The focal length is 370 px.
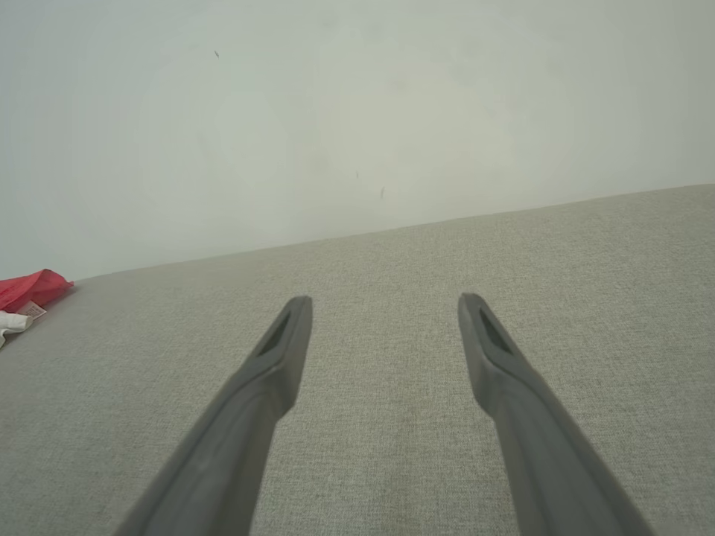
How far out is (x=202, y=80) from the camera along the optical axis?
0.586m

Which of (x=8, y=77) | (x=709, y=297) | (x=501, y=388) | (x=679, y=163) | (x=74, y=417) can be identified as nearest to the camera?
(x=501, y=388)

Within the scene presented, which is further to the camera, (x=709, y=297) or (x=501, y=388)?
(x=709, y=297)

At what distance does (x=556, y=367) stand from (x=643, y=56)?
1.589 ft

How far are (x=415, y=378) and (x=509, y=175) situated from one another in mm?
439

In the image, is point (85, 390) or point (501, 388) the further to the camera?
point (85, 390)

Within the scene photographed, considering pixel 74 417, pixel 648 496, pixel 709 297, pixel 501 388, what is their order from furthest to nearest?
pixel 74 417 > pixel 709 297 > pixel 648 496 > pixel 501 388

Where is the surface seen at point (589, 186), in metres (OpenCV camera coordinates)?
(0.362, -0.130, 0.535)

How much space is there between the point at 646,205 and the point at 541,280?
7.35 inches

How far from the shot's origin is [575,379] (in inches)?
7.79

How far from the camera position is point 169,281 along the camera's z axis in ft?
1.594

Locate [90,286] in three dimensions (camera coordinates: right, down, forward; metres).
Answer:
(-0.394, 0.029, 0.569)

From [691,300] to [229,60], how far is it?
62.8 cm

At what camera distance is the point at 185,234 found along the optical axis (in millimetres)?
735

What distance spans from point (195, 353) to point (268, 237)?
1.319 feet

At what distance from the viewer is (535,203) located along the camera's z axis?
567mm

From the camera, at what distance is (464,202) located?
0.592 meters

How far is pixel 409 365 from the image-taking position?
0.243 meters

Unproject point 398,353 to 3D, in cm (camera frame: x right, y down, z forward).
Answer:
(2.9, 6.1, 25.6)

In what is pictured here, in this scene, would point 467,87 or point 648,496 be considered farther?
point 467,87

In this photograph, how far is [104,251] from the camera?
79.4 cm

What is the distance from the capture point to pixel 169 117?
2.051ft

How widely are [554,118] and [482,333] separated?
1.761ft
